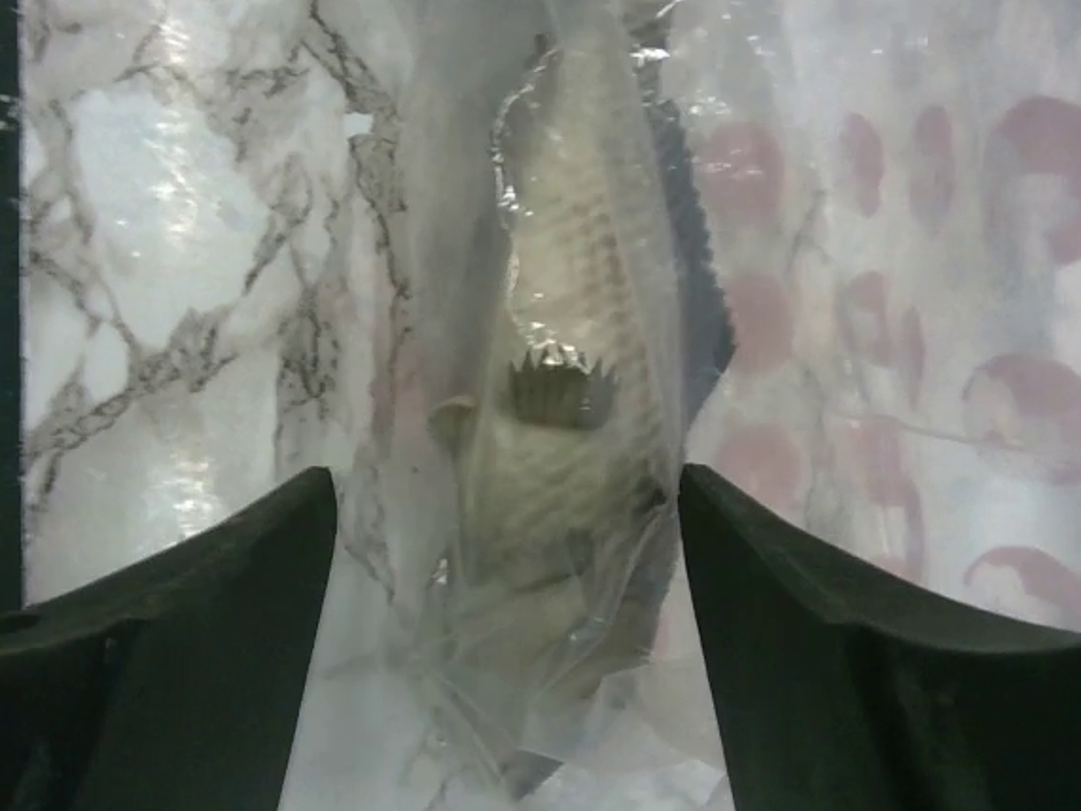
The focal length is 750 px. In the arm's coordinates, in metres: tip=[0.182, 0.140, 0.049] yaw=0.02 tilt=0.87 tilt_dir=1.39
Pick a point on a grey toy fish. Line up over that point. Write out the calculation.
Grey toy fish: at (565, 438)
Spot straight below the gripper: (508, 485)
Error right in the image ~ 0.007 m
Error up in the image ~ 0.011 m
Image right, in the arm's axes = (cos(yaw), sin(yaw)) = (cos(0.02), sin(0.02)) = (1.000, 0.020)
Image up, in the arm's axes = (-sin(yaw), cos(yaw)) = (-0.020, 1.000)
Move = error right * image right + error up * image up = 0.007 * (1.000, 0.020) + 0.011 * (-0.020, 1.000) = (0.007, 0.011) m
Goal = tip + move = (0.182, 0.140) + (0.007, 0.011) = (0.189, 0.151) m
Length of the move = sqrt(0.007**2 + 0.011**2) = 0.013 m
Lined up before moving (within 0.02 m)? 0.013 < 0.02, so yes
